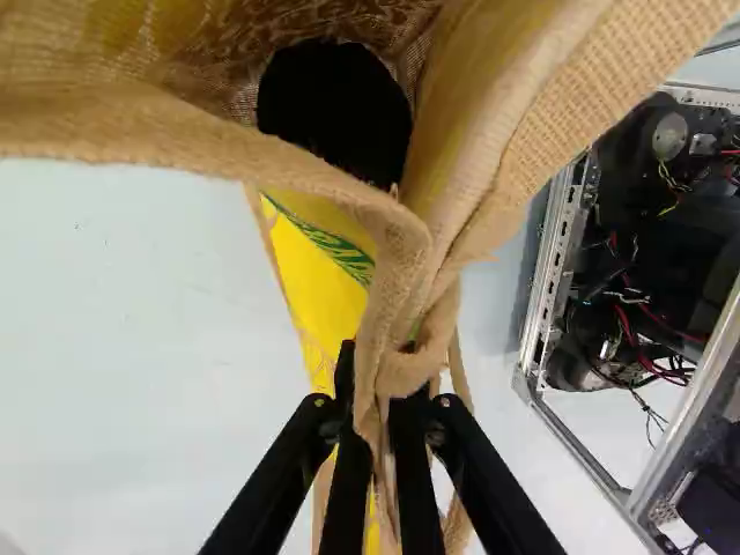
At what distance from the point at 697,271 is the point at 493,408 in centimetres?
48.8

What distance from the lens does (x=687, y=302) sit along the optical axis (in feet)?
1.134

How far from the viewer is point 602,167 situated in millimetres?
377

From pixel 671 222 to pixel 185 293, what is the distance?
0.719 metres

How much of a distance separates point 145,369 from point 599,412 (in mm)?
1079

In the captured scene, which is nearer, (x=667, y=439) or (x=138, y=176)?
(x=667, y=439)

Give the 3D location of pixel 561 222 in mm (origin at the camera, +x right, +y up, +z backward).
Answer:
(284, 104, -434)

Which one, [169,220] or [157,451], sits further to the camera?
[157,451]

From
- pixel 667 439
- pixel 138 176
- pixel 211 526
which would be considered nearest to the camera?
pixel 667 439

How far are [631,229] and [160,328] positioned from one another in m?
0.744

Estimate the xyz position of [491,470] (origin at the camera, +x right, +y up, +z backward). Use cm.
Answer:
(3.9, -6.4, -9.6)

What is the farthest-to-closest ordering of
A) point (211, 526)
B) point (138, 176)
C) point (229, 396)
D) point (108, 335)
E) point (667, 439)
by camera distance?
point (211, 526)
point (229, 396)
point (108, 335)
point (138, 176)
point (667, 439)

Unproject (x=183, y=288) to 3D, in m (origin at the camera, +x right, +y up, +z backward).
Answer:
(-0.313, 0.000, -0.436)

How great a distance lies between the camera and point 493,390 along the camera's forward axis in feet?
2.164

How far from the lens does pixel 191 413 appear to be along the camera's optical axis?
1.723 feet

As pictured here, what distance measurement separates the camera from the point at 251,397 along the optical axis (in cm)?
53.6

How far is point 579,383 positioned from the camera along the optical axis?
491 mm

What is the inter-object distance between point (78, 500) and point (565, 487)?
4.365 feet

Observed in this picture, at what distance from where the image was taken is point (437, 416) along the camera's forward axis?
12.1cm

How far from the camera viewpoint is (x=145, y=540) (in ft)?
2.087

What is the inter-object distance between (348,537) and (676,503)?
45.1 cm

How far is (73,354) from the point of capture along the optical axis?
44.0 cm

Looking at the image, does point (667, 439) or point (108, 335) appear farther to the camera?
point (108, 335)
